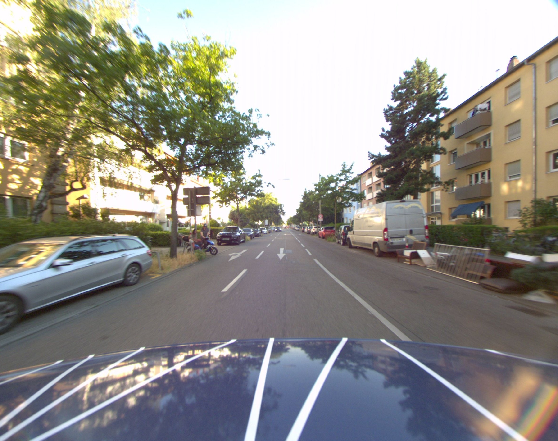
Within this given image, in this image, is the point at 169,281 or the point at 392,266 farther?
the point at 392,266

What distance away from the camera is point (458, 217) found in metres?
20.8

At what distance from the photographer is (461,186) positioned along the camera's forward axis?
20.4 meters

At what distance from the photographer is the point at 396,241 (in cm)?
996

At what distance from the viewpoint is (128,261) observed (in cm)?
590

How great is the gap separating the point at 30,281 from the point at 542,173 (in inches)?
936

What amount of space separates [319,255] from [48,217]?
52.0 ft

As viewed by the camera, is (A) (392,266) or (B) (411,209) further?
(B) (411,209)

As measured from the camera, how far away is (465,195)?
1899 cm

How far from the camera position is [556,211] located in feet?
43.3

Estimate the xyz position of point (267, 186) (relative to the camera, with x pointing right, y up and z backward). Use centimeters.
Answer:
(-146, 415, -2653)

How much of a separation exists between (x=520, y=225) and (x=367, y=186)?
3011cm

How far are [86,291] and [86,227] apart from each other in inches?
259

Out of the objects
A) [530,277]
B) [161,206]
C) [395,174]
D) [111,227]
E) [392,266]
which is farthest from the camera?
[161,206]

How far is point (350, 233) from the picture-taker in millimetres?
14599

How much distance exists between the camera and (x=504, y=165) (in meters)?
16.6

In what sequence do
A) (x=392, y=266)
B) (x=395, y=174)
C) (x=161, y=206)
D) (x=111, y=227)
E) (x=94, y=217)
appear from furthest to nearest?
(x=161, y=206)
(x=395, y=174)
(x=94, y=217)
(x=111, y=227)
(x=392, y=266)

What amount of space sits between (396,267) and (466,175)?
56.3 feet

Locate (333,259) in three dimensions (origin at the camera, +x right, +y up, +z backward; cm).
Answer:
(270, -199, -1082)

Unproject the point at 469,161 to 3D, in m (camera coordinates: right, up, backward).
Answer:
(15.73, 4.81, -18.60)

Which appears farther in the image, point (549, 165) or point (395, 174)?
point (395, 174)

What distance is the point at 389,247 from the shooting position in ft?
32.5

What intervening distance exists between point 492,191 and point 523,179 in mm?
2185
